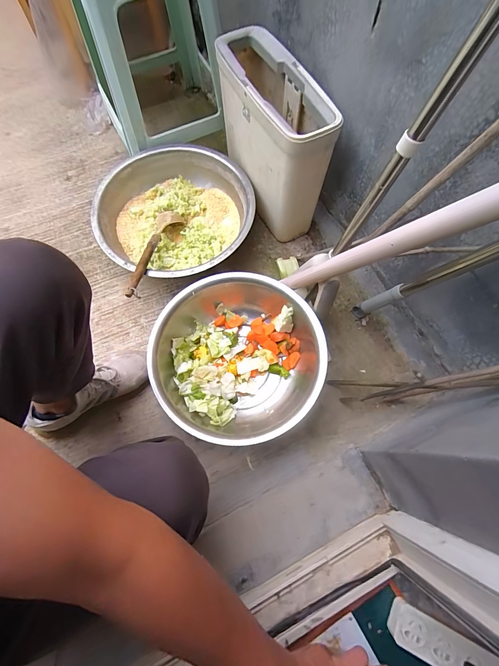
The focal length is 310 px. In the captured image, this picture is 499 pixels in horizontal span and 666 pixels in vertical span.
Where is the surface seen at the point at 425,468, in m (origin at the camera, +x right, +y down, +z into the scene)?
(0.221, 0.169, 0.383)

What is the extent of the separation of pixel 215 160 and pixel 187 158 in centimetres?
7.7

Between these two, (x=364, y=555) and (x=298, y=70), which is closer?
(x=364, y=555)

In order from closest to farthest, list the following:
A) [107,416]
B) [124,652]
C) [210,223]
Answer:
[124,652]
[107,416]
[210,223]

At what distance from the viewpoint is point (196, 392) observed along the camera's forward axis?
650mm

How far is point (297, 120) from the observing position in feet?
2.17

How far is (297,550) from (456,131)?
68.5 cm

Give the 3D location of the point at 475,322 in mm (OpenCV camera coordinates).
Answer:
(399, -19, 540)

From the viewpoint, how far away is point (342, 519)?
52.5 cm

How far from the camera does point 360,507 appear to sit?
53.3 cm

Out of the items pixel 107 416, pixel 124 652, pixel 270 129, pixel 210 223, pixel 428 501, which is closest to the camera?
pixel 428 501

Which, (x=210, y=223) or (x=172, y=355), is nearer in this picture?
(x=172, y=355)

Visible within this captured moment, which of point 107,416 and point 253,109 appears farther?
point 107,416

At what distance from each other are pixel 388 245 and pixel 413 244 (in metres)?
0.03

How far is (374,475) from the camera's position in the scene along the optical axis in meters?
0.55

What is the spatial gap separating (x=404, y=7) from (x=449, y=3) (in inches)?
2.94

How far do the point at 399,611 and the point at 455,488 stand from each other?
9.93 inches

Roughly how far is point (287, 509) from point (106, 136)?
3.716 ft

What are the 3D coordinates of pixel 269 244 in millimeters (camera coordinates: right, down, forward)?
(54, -238, 825)

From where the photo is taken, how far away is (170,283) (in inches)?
31.13

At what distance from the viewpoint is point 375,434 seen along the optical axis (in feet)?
1.91

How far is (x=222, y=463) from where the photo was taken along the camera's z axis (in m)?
0.64

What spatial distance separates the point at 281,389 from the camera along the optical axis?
69.1 centimetres
